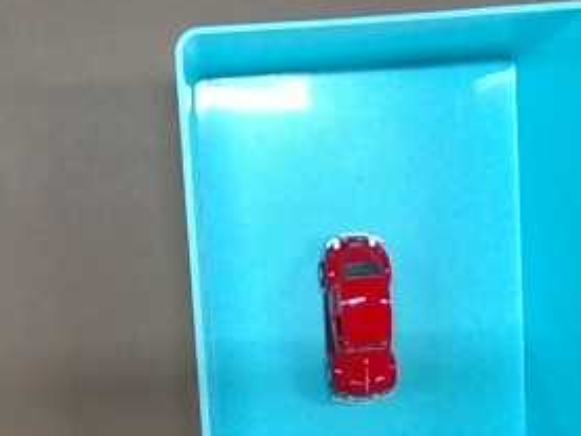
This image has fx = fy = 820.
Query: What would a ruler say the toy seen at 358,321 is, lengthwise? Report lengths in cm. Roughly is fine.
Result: 11cm
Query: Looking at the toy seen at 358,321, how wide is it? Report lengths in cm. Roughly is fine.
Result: 4cm
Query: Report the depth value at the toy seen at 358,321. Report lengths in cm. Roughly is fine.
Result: 53cm
